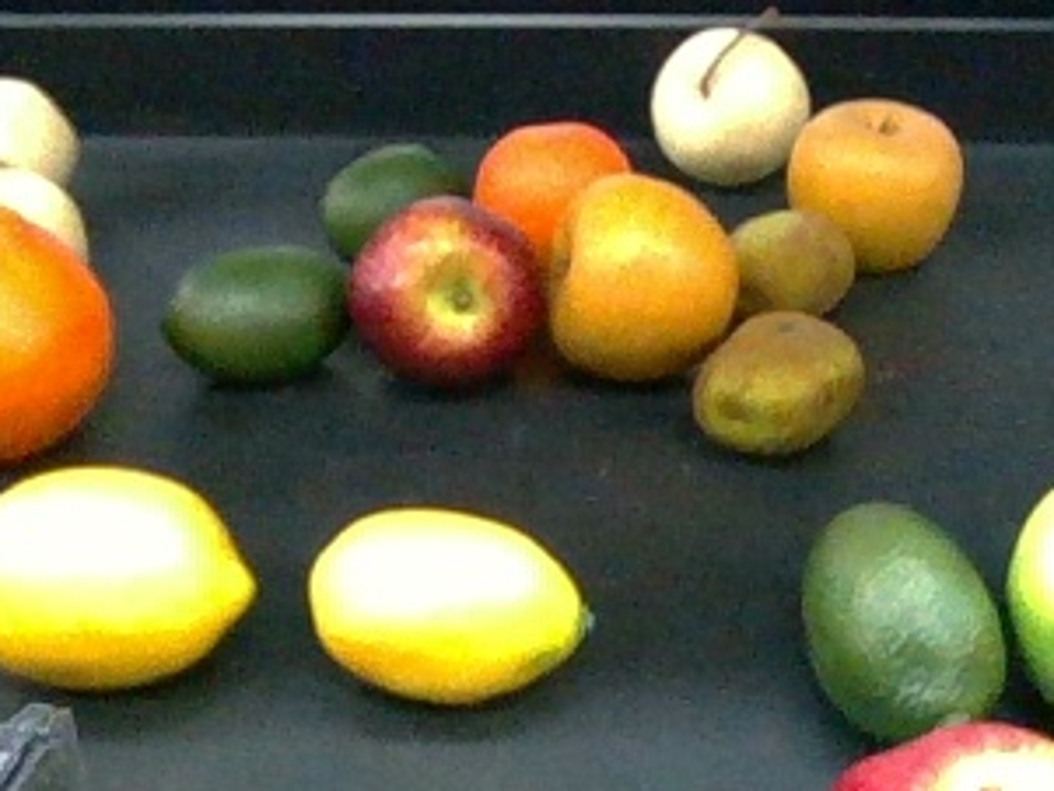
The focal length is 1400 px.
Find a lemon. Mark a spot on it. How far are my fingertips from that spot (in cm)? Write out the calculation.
Where the fingertips would meet: at (662, 764), depth ≈ 10.0 cm
Lemon: at (99, 575), depth ≈ 42.2 cm
Ahead = object depth - fingertip depth = 42.2 - 10.0 = 32.2 cm
Right of the fingertips ≈ -14.5 cm
Down from the fingertips ≈ 1.5 cm
Distance = √(ahead² + right² + down²) = √(32.2² + (-14.5)² + 1.5²) = 35.3 cm
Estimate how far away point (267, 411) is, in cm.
60.8
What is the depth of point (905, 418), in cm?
61.0
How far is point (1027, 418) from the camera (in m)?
0.610
